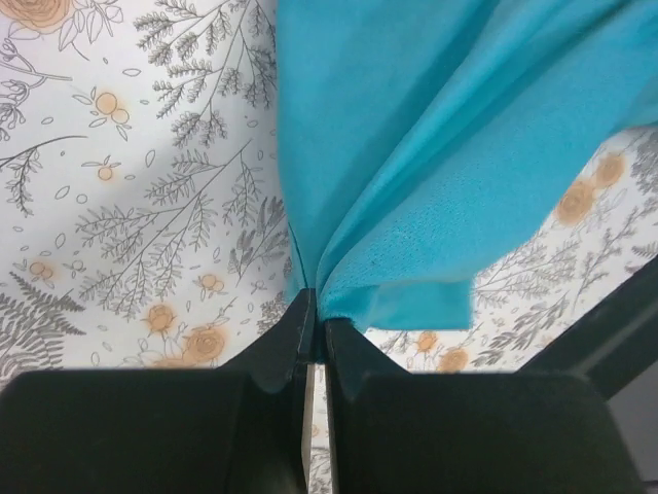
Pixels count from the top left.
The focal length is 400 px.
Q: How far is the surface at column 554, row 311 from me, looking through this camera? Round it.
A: 0.38 m or so.
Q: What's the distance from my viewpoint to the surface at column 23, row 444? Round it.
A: It's 0.03 m away.
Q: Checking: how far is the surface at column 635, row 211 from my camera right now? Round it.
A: The surface at column 635, row 211 sits about 0.36 m away.
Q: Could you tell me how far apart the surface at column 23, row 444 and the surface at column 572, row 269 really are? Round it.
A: It's about 0.42 m.
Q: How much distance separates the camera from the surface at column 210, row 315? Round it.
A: Estimated at 0.30 m.
